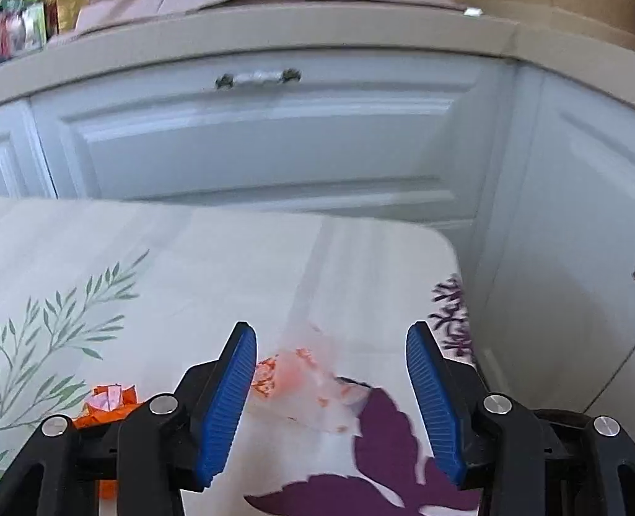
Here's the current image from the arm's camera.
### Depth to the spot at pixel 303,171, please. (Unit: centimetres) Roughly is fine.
approximately 59 cm

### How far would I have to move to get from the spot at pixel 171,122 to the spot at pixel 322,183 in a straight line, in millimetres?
approximately 256 mm

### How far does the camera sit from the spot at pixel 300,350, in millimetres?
approximately 214 mm

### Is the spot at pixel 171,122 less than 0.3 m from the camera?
no

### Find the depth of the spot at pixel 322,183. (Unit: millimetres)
approximately 606 mm

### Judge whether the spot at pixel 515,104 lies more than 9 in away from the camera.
yes

